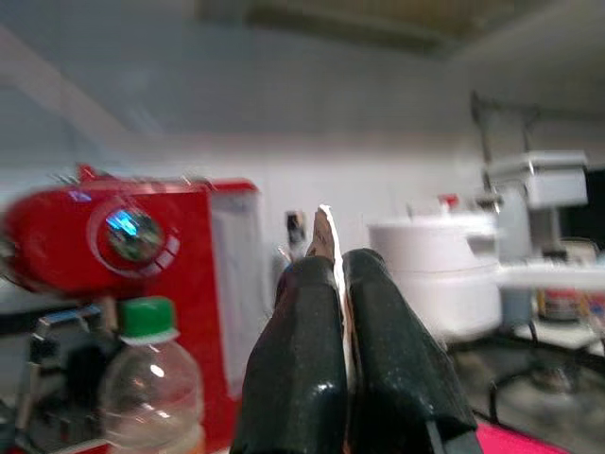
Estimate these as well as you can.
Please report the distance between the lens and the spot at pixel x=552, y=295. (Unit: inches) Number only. 26.6
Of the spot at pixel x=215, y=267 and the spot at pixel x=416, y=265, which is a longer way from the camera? spot at pixel x=416, y=265
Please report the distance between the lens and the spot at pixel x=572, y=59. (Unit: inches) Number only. 39.2
